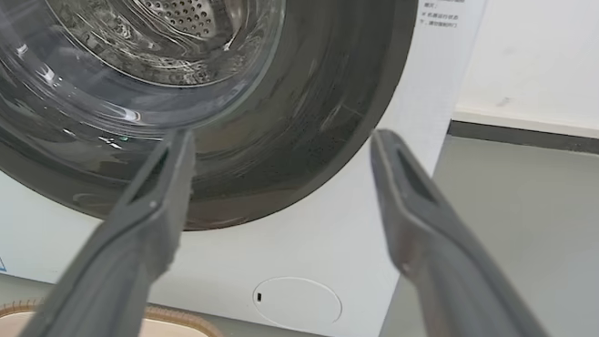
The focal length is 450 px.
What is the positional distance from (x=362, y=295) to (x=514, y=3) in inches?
26.87

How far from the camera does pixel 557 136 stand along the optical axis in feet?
3.484

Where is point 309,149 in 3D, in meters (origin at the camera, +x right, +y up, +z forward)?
(0.007, 0.017, 0.389)

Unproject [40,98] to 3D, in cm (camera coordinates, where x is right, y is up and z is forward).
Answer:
(-26.4, 7.0, 43.6)

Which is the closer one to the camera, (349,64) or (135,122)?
(349,64)

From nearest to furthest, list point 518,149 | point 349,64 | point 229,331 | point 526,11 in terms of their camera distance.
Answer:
point 349,64 < point 229,331 < point 526,11 < point 518,149

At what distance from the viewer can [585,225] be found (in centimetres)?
88.2

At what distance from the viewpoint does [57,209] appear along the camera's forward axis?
0.542m

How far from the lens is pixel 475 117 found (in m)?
1.061

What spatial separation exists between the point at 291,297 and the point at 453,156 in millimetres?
596

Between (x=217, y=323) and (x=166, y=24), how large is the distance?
428mm

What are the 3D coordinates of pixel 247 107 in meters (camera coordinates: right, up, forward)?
(-0.048, 0.056, 0.402)

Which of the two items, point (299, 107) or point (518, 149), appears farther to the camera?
point (518, 149)

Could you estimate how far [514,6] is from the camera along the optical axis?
894mm

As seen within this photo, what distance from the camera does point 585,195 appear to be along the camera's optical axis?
954mm

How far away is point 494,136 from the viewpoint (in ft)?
3.556

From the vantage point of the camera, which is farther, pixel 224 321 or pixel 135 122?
pixel 224 321

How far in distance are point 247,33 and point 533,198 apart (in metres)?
0.769

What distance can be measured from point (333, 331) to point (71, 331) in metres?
0.588

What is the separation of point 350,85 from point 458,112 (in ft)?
2.581

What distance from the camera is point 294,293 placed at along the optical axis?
22.93 inches

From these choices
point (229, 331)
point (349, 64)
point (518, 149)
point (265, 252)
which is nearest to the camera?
point (349, 64)

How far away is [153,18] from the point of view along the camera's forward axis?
42.8cm
